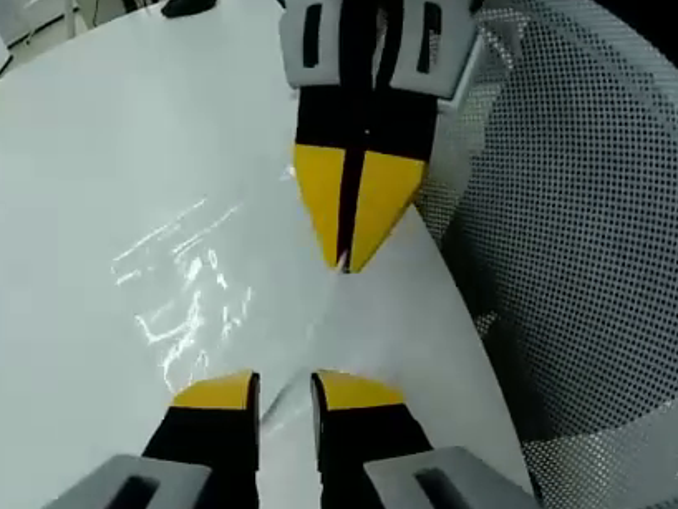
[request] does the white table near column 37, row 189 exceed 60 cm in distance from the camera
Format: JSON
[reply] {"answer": false}
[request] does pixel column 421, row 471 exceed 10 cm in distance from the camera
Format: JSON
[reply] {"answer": false}
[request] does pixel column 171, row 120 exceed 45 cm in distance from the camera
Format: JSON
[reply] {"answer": false}
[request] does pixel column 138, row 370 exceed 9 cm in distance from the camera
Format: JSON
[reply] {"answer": true}
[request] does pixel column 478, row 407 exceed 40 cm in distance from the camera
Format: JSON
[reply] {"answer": false}
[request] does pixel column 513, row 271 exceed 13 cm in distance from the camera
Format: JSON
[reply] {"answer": true}
